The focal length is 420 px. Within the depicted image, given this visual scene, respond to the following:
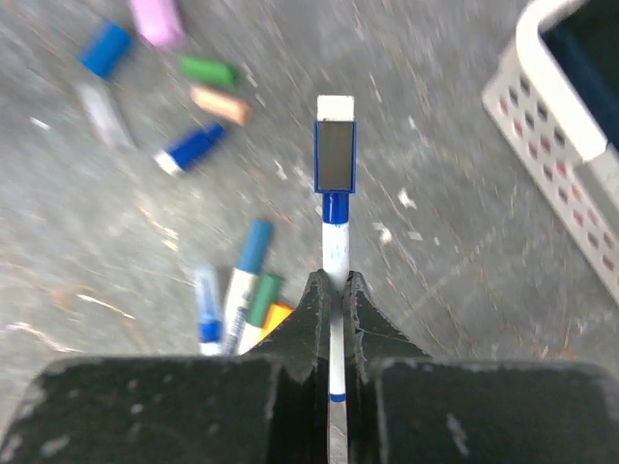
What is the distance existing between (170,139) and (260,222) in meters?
0.08

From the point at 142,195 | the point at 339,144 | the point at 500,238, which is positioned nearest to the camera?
the point at 339,144

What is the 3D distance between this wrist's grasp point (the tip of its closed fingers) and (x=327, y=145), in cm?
4.9

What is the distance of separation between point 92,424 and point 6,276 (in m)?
0.29

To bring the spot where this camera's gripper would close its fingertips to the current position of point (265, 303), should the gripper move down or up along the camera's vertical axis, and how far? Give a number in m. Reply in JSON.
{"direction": "down", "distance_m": 0.023}

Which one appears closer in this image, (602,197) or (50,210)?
(602,197)

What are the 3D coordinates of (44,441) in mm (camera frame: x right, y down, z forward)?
(-19, 15, 32)

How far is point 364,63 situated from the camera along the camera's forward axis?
25.2cm

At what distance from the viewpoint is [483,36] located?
246 mm

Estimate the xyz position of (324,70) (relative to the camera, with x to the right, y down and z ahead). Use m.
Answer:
(0.010, -0.098, 0.254)

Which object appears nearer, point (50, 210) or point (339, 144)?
point (339, 144)

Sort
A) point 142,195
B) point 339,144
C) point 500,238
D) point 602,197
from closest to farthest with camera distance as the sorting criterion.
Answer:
point 339,144
point 602,197
point 500,238
point 142,195

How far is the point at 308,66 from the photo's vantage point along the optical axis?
255 millimetres

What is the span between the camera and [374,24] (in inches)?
9.94

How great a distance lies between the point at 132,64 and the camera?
0.26m

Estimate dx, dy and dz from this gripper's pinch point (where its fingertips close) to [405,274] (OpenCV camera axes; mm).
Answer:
(46, 8, 95)

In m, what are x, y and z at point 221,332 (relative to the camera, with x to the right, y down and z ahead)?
(-0.048, 0.056, 0.239)

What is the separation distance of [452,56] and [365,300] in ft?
0.65

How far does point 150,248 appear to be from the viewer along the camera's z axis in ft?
0.85

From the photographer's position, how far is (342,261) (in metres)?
0.14

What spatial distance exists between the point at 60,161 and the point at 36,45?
0.07 metres

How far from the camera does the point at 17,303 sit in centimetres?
26.4

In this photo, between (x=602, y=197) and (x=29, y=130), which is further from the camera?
(x=29, y=130)

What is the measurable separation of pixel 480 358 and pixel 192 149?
20.8 centimetres

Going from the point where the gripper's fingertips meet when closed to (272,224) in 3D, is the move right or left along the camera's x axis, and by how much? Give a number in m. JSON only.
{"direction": "left", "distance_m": 0.033}

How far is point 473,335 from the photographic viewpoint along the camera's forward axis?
239mm

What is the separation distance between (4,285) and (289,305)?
173mm
